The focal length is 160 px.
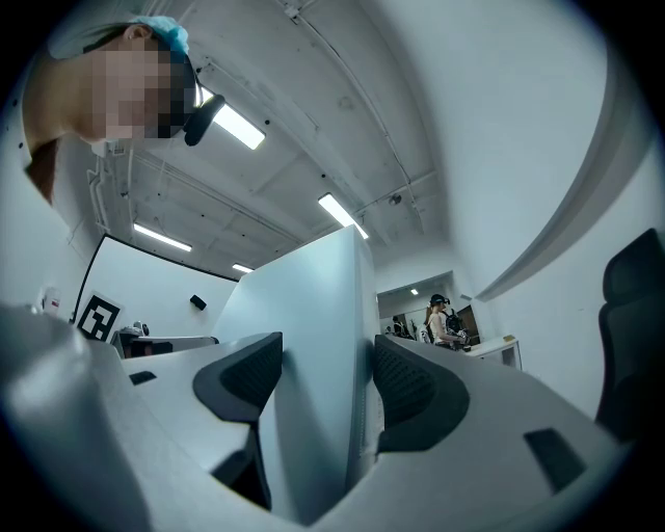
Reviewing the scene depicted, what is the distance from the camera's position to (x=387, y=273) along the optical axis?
3.482 meters

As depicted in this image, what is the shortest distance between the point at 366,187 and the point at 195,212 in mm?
3458

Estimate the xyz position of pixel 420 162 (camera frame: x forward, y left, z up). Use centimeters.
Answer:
(175.7, -130.8, 131.1)

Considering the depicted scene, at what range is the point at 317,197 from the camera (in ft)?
8.731

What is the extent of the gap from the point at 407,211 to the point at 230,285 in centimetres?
312.8

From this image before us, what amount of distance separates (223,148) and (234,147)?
159 millimetres

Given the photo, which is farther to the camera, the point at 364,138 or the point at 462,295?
the point at 462,295

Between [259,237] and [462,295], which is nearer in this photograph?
[462,295]

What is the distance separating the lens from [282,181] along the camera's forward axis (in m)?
2.308

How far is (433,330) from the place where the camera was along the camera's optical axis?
5.526 ft

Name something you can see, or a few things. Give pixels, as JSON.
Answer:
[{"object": "folder", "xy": [311, 353]}]

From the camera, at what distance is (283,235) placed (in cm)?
334.9

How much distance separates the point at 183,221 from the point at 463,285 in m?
6.097

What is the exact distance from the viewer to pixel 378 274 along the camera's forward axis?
141.71 inches

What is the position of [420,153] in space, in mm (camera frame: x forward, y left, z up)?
(1638, -1250, 1377)

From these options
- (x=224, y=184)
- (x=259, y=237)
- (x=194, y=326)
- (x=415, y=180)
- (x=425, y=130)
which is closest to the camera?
(x=194, y=326)

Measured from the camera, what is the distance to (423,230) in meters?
3.008

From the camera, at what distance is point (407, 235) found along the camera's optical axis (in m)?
3.454
